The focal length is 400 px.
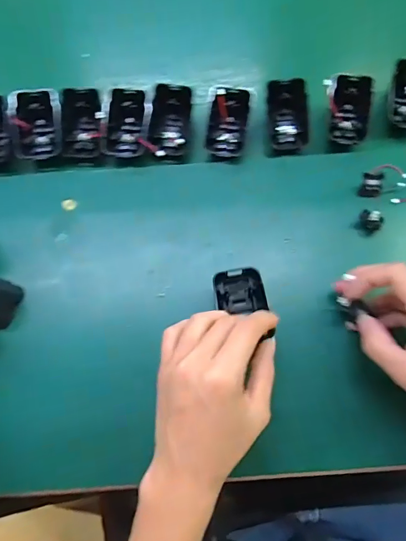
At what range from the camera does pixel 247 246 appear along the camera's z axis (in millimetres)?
394

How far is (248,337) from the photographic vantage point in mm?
270

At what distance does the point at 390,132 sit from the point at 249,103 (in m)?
0.164

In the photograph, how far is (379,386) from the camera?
33.9cm

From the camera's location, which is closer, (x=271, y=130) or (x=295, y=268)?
(x=295, y=268)

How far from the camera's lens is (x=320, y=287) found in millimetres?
374

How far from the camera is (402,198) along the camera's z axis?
0.390 meters

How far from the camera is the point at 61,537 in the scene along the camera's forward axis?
355 mm

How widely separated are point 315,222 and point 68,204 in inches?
9.84

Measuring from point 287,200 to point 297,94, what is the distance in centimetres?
11.2

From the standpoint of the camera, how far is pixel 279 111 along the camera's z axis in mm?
422

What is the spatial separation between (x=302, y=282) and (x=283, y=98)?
0.194 m

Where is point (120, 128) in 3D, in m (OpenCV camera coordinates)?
(-0.088, -0.151, 0.427)

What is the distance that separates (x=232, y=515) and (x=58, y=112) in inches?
18.53

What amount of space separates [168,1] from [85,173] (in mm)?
361

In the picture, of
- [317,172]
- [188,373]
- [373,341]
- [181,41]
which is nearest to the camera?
[188,373]

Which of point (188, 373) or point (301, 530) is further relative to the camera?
point (301, 530)

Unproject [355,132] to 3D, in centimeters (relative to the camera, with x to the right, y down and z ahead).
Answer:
(16.1, -14.6, 41.4)

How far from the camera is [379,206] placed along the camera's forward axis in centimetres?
39.3

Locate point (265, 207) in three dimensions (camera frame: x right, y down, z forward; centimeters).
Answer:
(6.4, -6.5, 40.3)

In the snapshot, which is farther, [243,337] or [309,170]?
[309,170]

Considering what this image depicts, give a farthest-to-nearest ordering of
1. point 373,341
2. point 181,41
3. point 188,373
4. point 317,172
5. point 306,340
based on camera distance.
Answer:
point 181,41 → point 317,172 → point 306,340 → point 373,341 → point 188,373

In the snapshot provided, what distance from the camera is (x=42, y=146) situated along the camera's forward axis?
426 mm
